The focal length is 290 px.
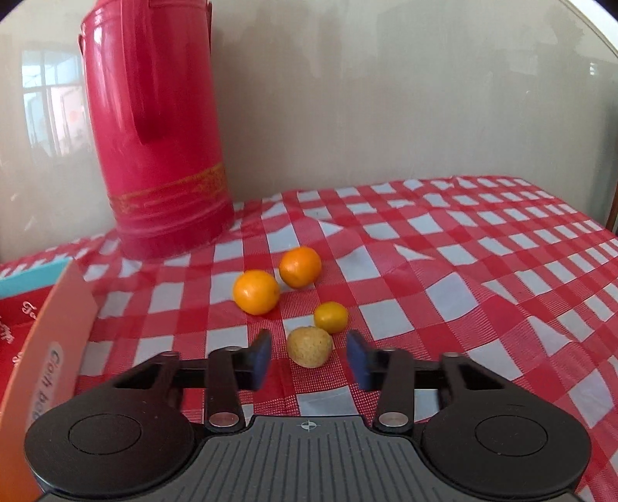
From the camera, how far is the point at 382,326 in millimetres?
189

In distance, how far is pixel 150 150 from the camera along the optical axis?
22.0 centimetres

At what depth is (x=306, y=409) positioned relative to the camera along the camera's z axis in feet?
0.464

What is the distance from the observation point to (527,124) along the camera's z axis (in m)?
0.434

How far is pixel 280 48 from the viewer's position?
0.313 m

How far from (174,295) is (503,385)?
0.238 metres

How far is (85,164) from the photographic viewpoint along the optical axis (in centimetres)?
32.4

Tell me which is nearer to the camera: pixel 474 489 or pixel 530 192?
pixel 474 489

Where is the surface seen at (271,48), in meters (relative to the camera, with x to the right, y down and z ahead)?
(-0.051, -0.300, 0.311)

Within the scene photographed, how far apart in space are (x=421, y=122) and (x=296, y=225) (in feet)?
0.985

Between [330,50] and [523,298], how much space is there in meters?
0.390

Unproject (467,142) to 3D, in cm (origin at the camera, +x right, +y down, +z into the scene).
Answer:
(29.4, -23.0, 43.8)

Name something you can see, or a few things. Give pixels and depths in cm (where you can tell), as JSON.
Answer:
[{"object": "yellowish-brown fruit", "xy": [310, 346], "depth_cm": 15.5}, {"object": "tabletop", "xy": [444, 270], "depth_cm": 21.2}, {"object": "tall red thermos", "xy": [155, 128], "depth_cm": 20.7}, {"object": "small yellow-orange fruit", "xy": [331, 317], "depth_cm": 17.8}, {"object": "orange cardboard box", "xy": [50, 348]}, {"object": "larger orange", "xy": [256, 292], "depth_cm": 19.3}]

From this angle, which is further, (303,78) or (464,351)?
(303,78)

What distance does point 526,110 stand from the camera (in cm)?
41.5

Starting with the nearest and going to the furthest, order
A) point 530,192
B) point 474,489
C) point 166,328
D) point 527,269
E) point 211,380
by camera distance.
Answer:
point 474,489, point 211,380, point 166,328, point 527,269, point 530,192

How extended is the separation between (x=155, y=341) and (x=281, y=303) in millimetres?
100

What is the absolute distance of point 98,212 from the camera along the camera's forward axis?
36.8 centimetres
